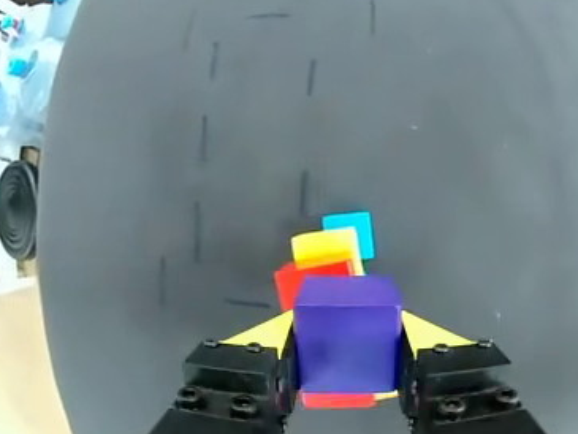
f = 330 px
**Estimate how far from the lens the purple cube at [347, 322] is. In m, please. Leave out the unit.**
0.096

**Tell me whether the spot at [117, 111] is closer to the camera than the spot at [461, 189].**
No

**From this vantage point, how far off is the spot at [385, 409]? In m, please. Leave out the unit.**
0.237

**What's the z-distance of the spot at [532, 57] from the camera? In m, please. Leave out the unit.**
0.203

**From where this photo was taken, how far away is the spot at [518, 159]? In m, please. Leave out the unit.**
0.211

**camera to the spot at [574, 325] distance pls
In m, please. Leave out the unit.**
0.203

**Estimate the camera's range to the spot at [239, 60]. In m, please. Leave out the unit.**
0.251

